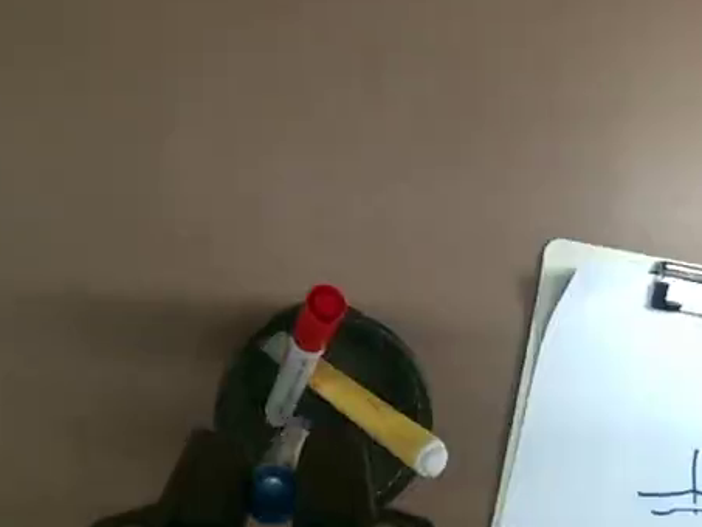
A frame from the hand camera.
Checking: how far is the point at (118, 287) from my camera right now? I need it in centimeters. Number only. 33.1
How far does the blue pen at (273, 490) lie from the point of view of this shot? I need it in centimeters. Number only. 12.8
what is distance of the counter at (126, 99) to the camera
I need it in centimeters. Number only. 33.0
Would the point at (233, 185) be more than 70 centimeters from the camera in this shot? Nope.
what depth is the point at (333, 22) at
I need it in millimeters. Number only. 339
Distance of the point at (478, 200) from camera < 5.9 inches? Nope.
